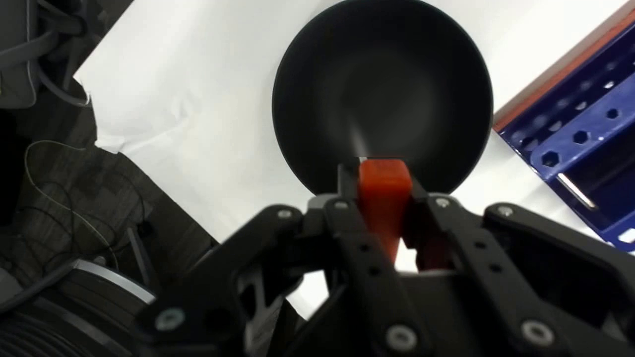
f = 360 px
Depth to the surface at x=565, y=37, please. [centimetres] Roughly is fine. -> About 31 cm.
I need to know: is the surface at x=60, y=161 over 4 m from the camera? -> No.
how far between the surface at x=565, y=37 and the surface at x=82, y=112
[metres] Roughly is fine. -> About 1.77 m.
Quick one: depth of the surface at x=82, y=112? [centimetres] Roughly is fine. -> About 157 cm.
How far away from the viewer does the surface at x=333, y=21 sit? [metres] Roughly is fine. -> About 0.31 m.
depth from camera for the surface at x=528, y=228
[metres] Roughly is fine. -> About 0.11 m.
